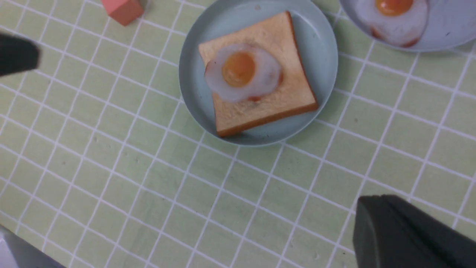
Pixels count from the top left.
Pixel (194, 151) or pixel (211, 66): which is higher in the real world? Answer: Pixel (211, 66).
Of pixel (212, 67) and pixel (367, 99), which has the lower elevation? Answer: Pixel (367, 99).
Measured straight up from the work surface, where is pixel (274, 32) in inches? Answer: About 0.9 in.
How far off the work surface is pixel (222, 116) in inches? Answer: About 1.0 in.
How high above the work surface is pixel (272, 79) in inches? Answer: About 1.1 in.
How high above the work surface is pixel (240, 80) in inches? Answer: About 1.1 in.
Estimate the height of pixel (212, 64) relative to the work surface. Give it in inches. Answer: About 1.1 in.
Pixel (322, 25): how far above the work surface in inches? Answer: About 0.7 in.
